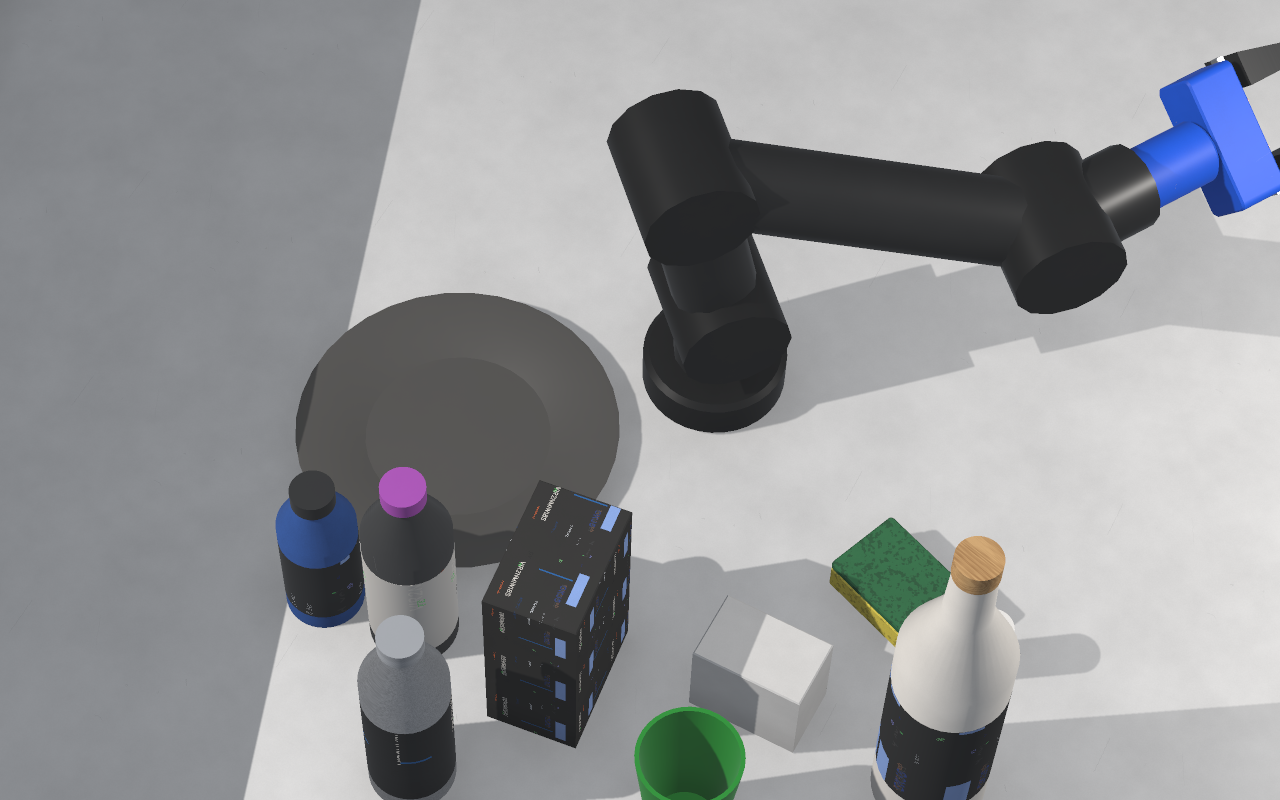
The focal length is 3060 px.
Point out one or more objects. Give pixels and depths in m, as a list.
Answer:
- box (557, 613): 1.907 m

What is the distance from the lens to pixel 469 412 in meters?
2.171

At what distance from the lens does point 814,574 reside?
2.111 meters

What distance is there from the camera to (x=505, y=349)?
219.5 centimetres

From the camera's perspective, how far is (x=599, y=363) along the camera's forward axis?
2182mm

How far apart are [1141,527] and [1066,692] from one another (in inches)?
5.65

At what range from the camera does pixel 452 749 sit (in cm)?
198.3

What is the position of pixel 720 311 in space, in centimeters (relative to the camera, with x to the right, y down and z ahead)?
(5.4, -6.0, 206.9)

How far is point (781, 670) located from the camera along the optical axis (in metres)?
1.990

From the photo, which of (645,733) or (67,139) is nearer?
(645,733)

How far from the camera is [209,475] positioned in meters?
2.143

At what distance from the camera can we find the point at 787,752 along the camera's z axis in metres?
2.038

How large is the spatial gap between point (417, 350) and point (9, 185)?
0.342m

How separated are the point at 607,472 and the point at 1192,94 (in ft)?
1.560

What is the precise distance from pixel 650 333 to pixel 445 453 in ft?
0.553

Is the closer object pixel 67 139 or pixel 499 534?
pixel 499 534

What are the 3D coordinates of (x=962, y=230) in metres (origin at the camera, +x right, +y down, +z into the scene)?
(0.209, -0.110, 1.982)

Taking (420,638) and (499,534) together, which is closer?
(420,638)
